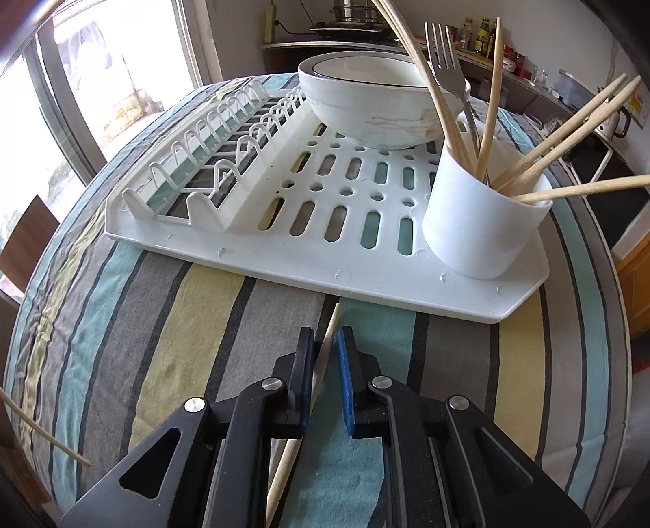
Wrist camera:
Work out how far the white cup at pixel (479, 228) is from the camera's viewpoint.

10.1 centimetres from the camera.

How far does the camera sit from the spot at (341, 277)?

Maybe 13.1 centimetres.

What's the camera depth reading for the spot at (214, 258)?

14.3 centimetres from the camera.

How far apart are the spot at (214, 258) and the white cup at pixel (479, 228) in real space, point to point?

Straight line: 14.7 centimetres.

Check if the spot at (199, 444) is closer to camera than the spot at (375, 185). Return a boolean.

true

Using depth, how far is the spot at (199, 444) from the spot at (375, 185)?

Roughly 18.4 centimetres in a straight line.

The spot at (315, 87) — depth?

Looks like 14.8 centimetres.

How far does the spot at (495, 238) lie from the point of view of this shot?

Close to 9.9 centimetres.

